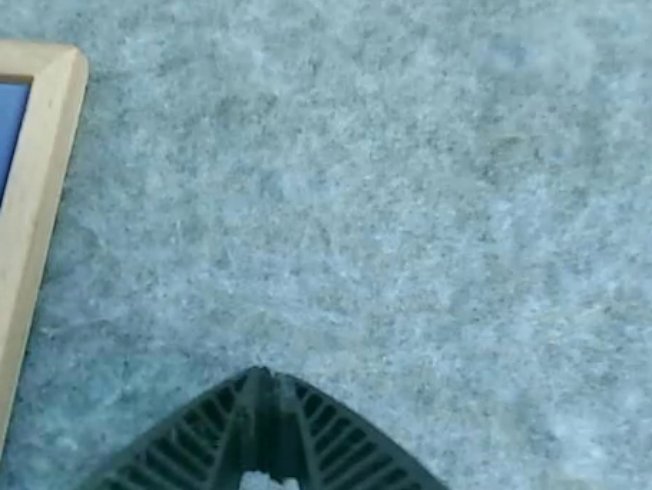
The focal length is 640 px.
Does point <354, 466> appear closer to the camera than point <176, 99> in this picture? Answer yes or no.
Yes
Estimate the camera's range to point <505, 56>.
Around 165 millimetres
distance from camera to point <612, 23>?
Around 166 millimetres
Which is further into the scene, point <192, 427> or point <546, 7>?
Point <546, 7>
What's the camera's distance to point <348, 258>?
Around 153 millimetres
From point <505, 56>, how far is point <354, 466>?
Around 113 millimetres
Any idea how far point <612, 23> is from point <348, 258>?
Around 90 millimetres
